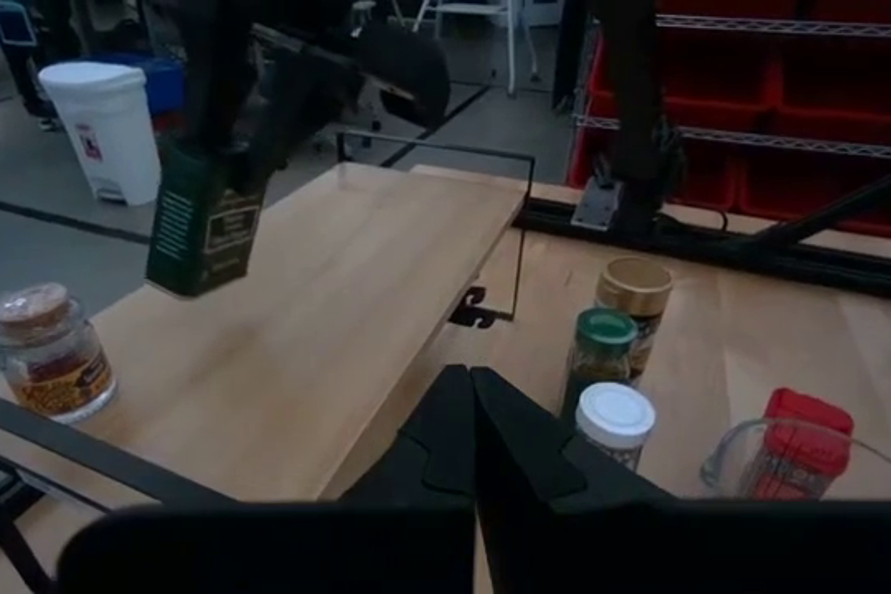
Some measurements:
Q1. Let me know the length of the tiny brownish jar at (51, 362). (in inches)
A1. 2.6 in

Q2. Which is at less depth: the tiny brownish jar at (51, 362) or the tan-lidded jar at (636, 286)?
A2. the tiny brownish jar

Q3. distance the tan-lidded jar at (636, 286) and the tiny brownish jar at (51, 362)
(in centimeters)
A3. 39.8 cm

